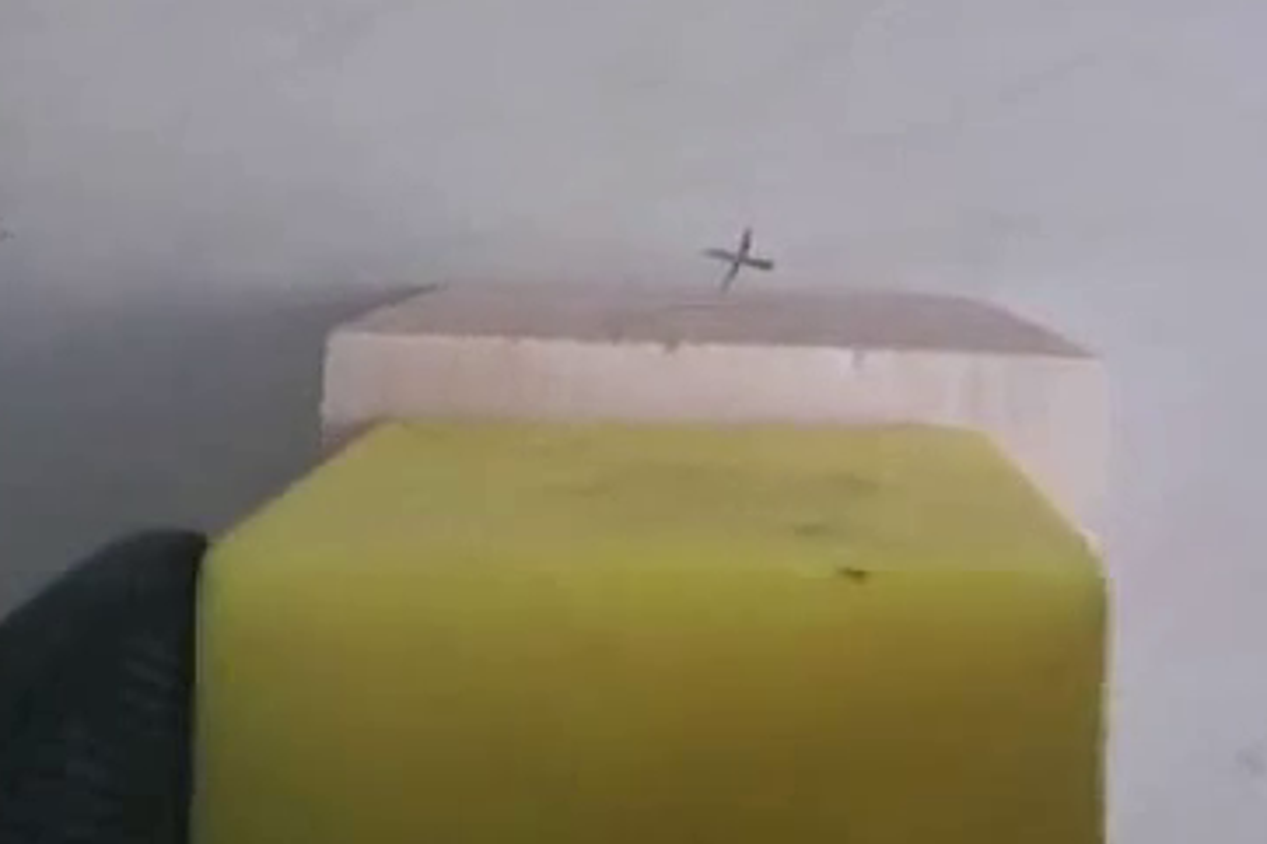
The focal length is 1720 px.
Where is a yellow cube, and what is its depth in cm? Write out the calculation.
Pixel: (635, 751)
Opposite edges: (197, 749), (1100, 749)
Apparent span = 1100 - 197 = 903 px
Real span ≈ 5.4 cm
Distance from the camera = focal length * real span / apparent span = 1720 * 5.4 / 903 = 10.3 cm
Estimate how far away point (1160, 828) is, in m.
0.253
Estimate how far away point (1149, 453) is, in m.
0.253
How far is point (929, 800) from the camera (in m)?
0.105
